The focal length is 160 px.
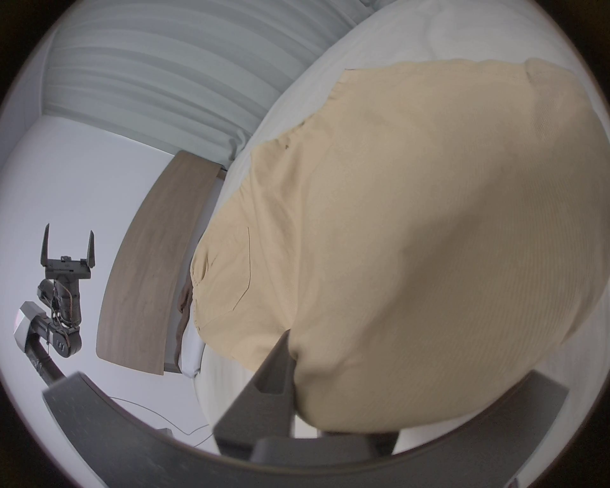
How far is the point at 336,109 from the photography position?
0.150 metres

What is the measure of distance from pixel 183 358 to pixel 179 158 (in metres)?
1.364

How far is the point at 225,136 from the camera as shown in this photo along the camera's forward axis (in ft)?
3.324

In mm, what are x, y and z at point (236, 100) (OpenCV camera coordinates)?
(-443, -940, 812)

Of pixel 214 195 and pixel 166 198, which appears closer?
pixel 166 198

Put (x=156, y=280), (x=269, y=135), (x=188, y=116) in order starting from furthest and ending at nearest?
1. (x=188, y=116)
2. (x=156, y=280)
3. (x=269, y=135)

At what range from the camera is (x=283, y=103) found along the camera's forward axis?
0.561 meters

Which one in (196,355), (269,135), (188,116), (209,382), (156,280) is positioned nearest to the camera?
(209,382)

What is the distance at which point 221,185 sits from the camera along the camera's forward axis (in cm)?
119.3

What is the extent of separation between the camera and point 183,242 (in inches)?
34.02

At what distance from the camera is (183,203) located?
940mm

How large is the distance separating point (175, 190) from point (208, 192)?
23.6 cm

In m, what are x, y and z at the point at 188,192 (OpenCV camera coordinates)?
(-0.815, -0.365, 0.988)

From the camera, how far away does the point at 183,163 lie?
101.9 cm

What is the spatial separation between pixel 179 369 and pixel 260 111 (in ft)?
4.579

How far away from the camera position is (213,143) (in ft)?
3.379

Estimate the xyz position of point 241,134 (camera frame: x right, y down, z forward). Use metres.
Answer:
(-0.467, -0.810, 1.037)

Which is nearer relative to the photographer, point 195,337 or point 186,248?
point 195,337

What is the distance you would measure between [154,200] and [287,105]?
0.990 metres

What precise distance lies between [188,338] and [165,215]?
87.2 cm

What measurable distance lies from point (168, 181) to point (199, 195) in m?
0.252

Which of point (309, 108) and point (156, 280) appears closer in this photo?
point (309, 108)

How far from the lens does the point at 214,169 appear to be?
3.882ft
